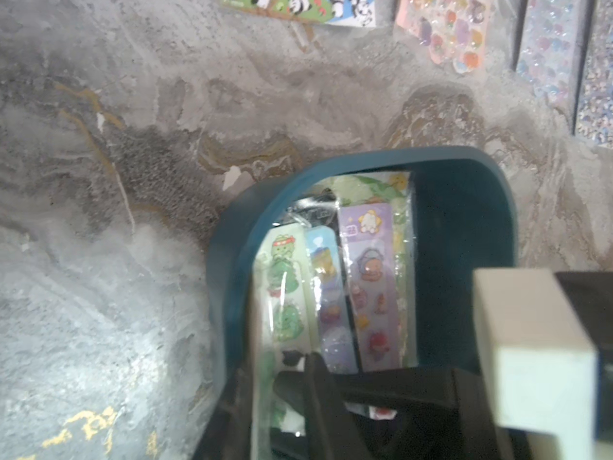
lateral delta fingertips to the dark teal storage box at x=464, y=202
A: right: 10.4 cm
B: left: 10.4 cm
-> A
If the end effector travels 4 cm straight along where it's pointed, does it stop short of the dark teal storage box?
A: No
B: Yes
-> B
